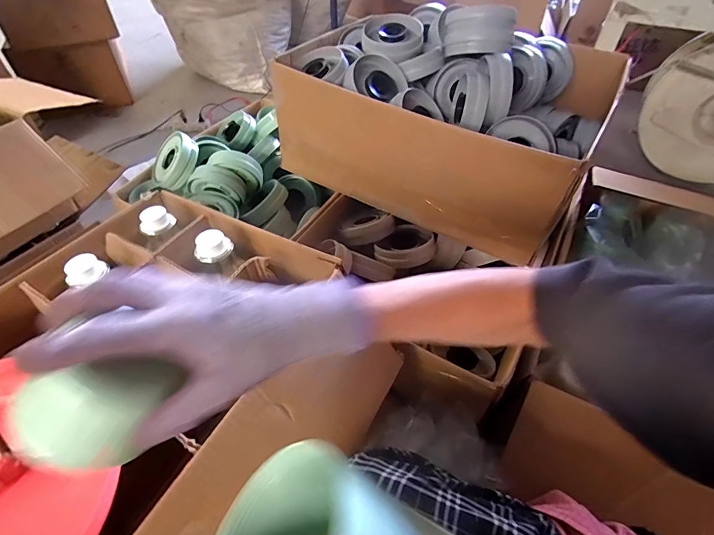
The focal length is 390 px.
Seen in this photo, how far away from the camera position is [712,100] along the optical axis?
5.108 feet

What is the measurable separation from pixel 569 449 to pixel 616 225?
63.5cm

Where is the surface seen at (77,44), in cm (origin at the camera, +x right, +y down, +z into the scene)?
(-129.0, -102.7, 173.5)

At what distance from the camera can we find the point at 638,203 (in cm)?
102.9

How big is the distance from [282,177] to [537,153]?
2.039 ft

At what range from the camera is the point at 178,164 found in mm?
859

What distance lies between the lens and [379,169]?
0.762 m

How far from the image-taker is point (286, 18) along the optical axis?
2.293m

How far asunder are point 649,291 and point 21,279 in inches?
27.00

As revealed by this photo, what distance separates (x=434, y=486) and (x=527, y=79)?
905 mm

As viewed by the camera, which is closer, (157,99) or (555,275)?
(555,275)

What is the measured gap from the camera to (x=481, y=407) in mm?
609

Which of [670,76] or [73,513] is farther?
[670,76]

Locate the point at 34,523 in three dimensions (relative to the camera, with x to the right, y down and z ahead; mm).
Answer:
(-258, 204, 309)

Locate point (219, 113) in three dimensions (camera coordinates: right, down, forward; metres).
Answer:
(-0.676, -0.757, 1.869)

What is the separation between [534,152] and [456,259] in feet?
1.065

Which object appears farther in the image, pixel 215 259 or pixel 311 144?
pixel 311 144

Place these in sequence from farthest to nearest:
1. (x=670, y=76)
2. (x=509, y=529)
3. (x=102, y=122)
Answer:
(x=102, y=122)
(x=670, y=76)
(x=509, y=529)

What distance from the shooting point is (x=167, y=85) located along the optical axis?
79.82 inches

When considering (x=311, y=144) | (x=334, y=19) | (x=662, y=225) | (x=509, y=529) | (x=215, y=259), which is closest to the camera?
(x=509, y=529)

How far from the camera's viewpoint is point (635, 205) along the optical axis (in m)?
1.033

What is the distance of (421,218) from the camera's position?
0.807 metres

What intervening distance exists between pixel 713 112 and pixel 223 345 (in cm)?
217.4
